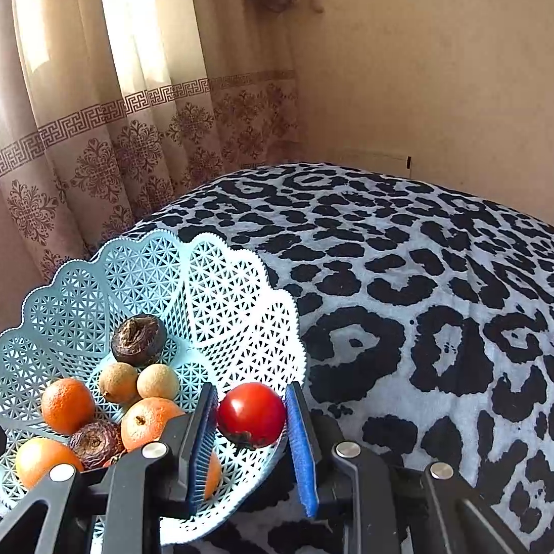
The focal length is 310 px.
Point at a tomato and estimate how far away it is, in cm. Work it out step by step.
Position in the image: (252, 415)
Edge pixels: (225, 395), (279, 436)
Size in pixels = sqrt((279 - 225)**2 + (436 - 395)**2) = 68 px
True size ~ 2.6 cm
Depth = focal length * true size / size in pixels = 310 * 2.6 / 68 = 11.9 cm
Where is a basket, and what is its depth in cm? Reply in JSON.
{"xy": [232, 330], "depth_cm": 20.7}
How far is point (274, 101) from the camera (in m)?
1.237
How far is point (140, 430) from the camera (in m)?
0.148
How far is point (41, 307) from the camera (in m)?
0.206
